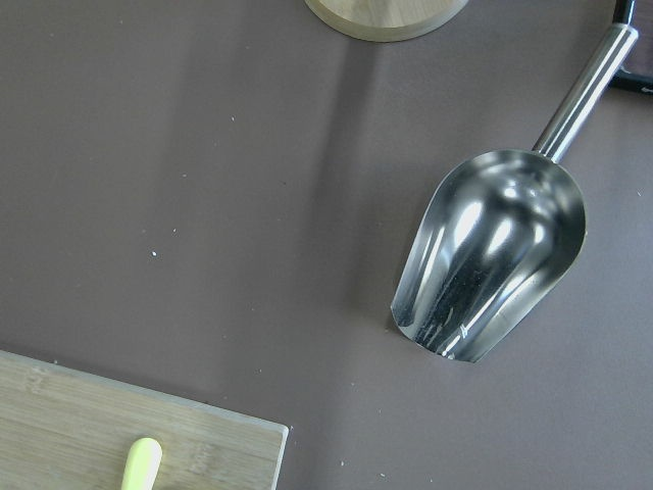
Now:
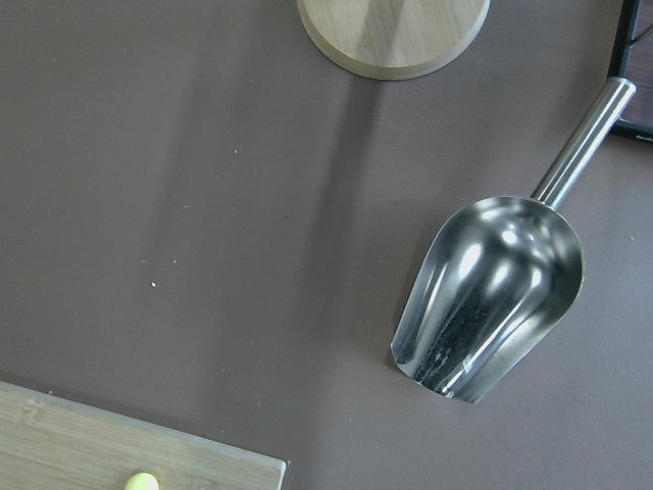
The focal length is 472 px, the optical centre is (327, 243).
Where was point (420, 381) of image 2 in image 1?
[421, 343]
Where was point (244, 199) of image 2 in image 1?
[242, 166]
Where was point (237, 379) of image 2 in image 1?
[238, 345]
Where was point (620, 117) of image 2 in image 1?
[623, 68]
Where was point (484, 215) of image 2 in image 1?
[484, 173]
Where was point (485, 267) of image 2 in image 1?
[486, 226]
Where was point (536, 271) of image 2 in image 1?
[538, 227]
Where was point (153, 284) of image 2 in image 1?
[154, 253]
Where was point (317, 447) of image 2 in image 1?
[320, 412]
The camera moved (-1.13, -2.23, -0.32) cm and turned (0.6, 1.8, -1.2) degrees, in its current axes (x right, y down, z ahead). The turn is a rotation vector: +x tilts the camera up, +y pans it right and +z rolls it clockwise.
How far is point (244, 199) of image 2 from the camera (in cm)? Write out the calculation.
Match in image 1: (242, 166)
Lens distortion: small
With the camera's turn undone = (242, 166) rotated by (-0.6, -1.8, 1.2) degrees = (228, 169)
Shift in y = 169 - 199 = -30 px
Pixels from centre = 169 - 243 = -74 px
Depth = (focal length * move down - pixels from centre * move ahead) / shift = (472 * (-2.23) - (-74) * (-0.32)) / (-30) = (-1052.56 - 23.68) / (-30) = -1076.24 / (-30) = 35.9 cm
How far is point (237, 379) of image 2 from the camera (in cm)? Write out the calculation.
Match in image 1: (238, 345)
Lens distortion: small
With the camera's turn undone = (238, 345) rotated by (-0.6, -1.8, 1.2) degrees = (220, 349)
Shift in y = 349 - 379 = -30 px
Pixels from centre = 349 - 243 = 106 px
Depth = (focal length * move down - pixels from centre * move ahead) / shift = (472 * (-2.23) - 106 * (-0.32)) / (-30) = (-1052.56 - (-33.92)) / (-30) = -1018.64 / (-30) = 34.0 cm
